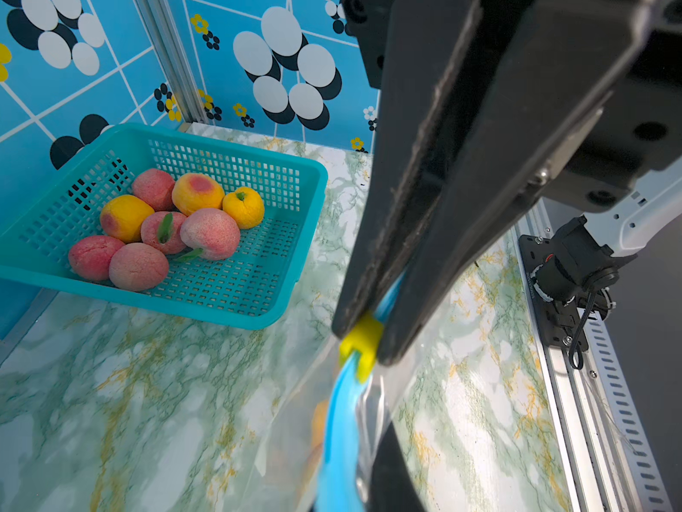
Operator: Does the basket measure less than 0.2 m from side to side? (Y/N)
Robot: N
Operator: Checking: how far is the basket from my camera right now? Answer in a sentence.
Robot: The camera is 0.435 m from the basket.
